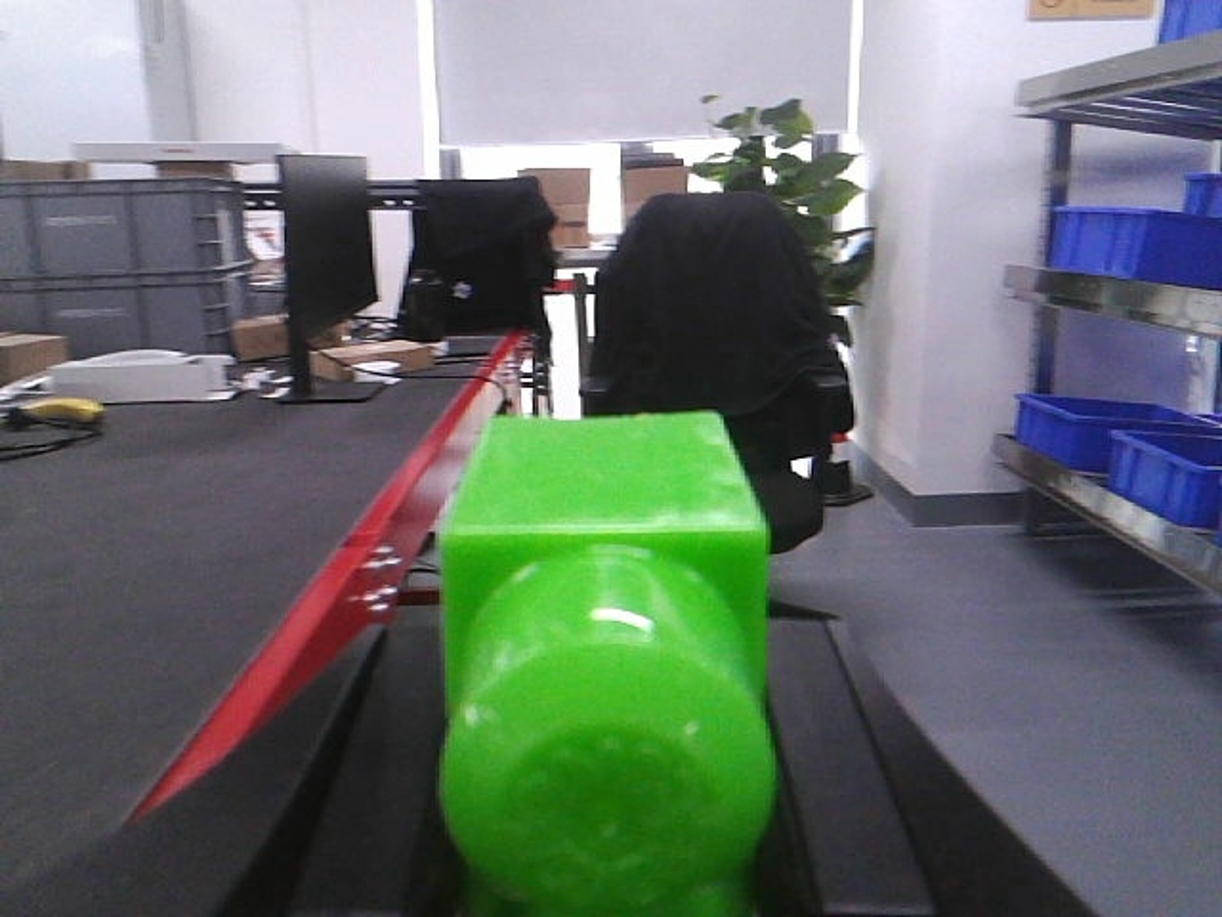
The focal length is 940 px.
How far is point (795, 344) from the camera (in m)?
2.28
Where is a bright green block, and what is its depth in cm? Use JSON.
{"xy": [608, 763], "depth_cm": 7.7}
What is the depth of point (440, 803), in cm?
8.5
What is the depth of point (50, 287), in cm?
212.5
